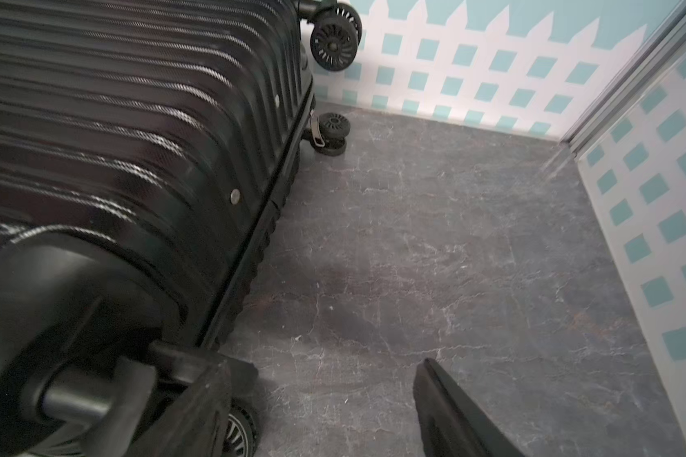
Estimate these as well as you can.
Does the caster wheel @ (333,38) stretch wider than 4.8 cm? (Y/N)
Y
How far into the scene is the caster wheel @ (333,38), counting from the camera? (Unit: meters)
0.364 m
